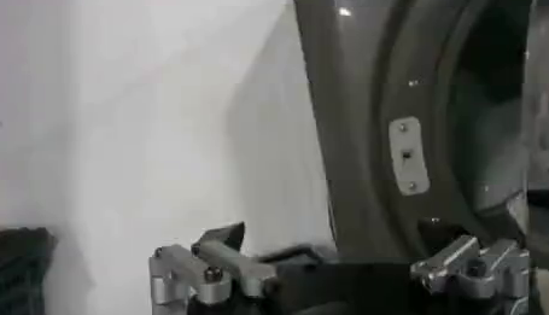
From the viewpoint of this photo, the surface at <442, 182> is 53.4 cm away.
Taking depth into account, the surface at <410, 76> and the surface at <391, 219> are 19.9 cm apart.
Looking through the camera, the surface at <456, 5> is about 47.2 cm away.
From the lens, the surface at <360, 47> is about 50.4 cm away.
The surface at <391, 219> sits 55.0 cm from the camera.
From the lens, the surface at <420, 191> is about 53.5 cm away.
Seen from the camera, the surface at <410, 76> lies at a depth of 50.4 cm.
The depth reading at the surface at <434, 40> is 48.7 cm.
